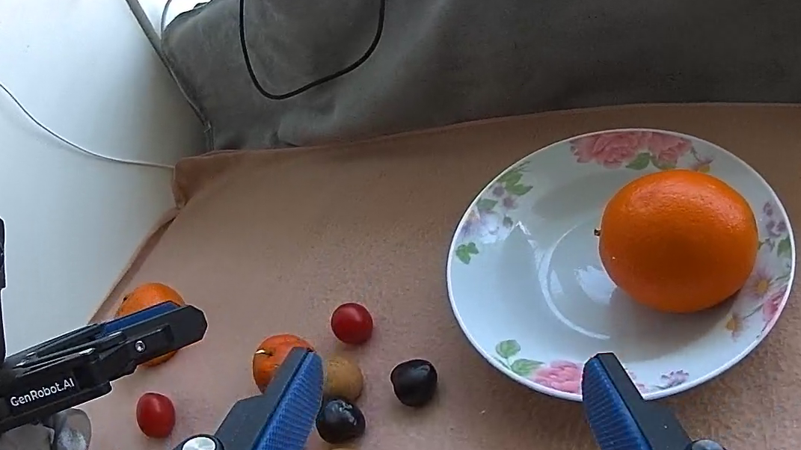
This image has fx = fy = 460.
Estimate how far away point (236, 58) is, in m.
0.419
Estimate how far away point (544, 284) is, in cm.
24.3
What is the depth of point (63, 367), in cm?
13.4
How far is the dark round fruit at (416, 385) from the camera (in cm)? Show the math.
Actual size ≈ 2.3 cm
Endpoints: (408, 360), (423, 404)
Size in the image = √((423 − 408)² + (404 − 360)²) = 46 px
Distance = focal length × actual size ÷ size in the image = 460 × 2.3 ÷ 46 = 23.0 cm
